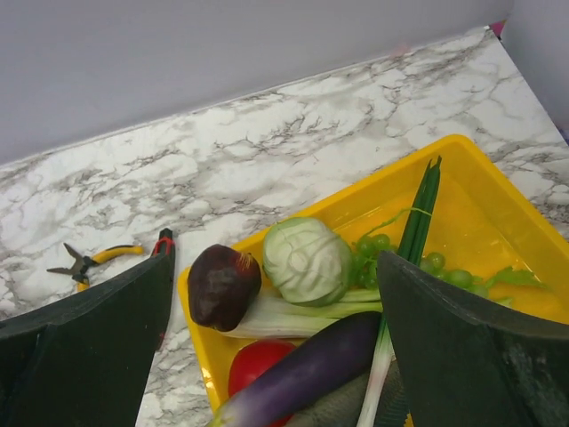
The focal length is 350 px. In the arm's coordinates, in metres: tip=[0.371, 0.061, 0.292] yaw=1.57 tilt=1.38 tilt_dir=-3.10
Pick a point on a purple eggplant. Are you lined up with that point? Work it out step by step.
Purple eggplant: pixel (336, 355)
Spot straight below the gripper: (329, 337)
Error right in the picture: about 0.005 m
Error up in the picture: about -0.016 m
Picture right, in the arm's axes = (cos(yaw), sin(yaw)) = (cos(1.57), sin(1.57)) = (0.001, 1.000)
Picture up, in the arm's axes = (-sin(yaw), cos(yaw)) = (-1.000, 0.001)
Move = error right * picture right + error up * picture up = 0.005 * (0.001, 1.000) + (-0.016) * (-1.000, 0.001) = (0.016, 0.005) m
New position = tip + move = (0.371, 0.061) + (0.016, 0.005) = (0.387, 0.066) m
Length of the move = sqrt(0.016^2 + 0.005^2) = 0.017 m
Lined up (within 0.02 m)? 0.017 < 0.02, so yes
